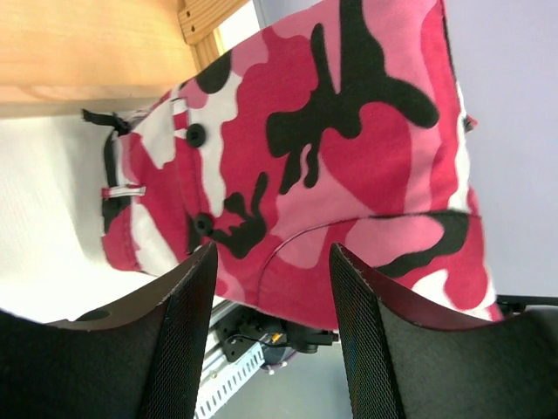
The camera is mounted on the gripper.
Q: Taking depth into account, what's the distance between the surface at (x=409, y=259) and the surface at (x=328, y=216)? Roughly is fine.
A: approx. 5 centimetres
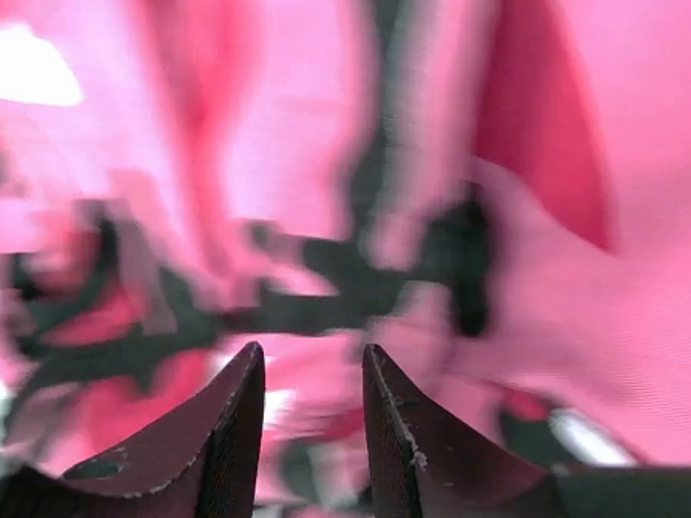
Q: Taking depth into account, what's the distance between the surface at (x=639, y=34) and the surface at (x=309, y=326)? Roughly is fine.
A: approx. 12 centimetres
